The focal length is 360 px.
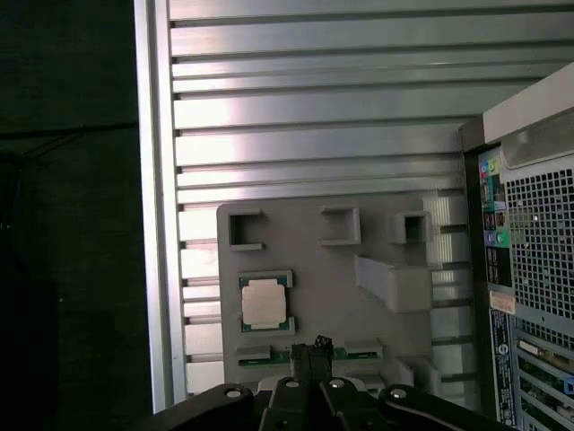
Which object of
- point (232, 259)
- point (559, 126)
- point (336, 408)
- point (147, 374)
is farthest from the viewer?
point (147, 374)

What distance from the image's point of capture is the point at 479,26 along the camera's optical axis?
38.5 centimetres

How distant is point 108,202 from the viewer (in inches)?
47.80

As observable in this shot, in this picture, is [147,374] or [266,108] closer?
[266,108]

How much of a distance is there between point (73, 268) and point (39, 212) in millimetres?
226

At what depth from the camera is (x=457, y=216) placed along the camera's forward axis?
38.1cm

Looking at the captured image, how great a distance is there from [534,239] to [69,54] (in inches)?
58.04

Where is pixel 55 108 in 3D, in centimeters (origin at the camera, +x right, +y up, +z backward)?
(-80.5, 39.1, -122.6)

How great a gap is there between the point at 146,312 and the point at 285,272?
3.273ft

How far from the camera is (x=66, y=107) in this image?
4.021 feet

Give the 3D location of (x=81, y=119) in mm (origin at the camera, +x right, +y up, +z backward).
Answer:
(-711, 349, -1223)

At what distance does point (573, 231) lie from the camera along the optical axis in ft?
0.810

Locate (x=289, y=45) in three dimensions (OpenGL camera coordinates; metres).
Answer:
(0.004, 0.189, -0.383)

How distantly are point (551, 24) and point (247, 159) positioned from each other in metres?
0.362

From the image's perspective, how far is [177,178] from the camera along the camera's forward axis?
37.9 centimetres

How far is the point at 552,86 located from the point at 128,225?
121.4cm

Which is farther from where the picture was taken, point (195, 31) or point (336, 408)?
point (195, 31)

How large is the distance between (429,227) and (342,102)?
0.160 meters

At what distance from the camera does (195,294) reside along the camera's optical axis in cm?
37.5

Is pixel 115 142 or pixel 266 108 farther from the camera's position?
pixel 115 142

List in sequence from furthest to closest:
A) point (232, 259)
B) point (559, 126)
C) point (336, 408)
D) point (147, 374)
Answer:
point (147, 374) > point (232, 259) > point (559, 126) > point (336, 408)

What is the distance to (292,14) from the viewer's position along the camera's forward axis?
384mm

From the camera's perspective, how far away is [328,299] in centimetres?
37.0
